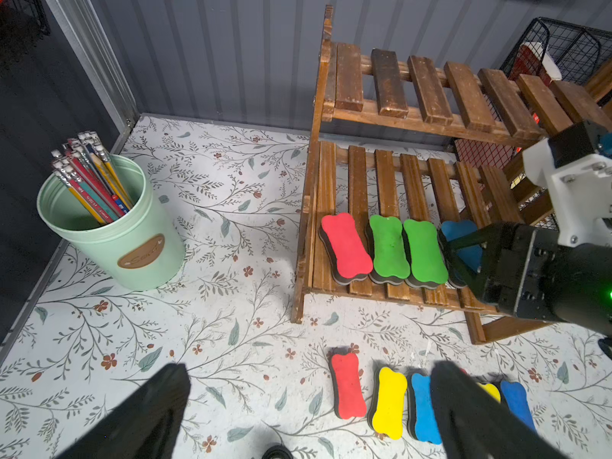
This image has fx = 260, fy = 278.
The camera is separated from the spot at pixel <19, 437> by 0.29 meters.
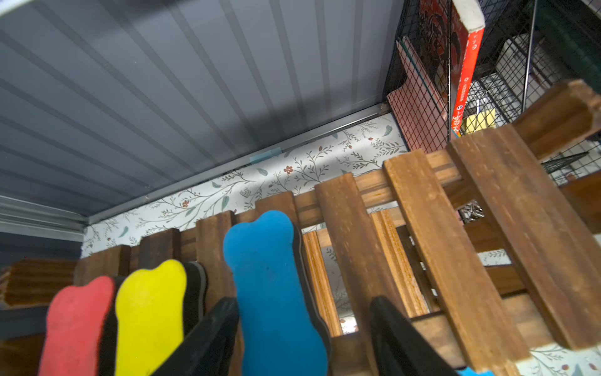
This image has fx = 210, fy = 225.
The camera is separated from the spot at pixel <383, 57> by 0.37 meters.
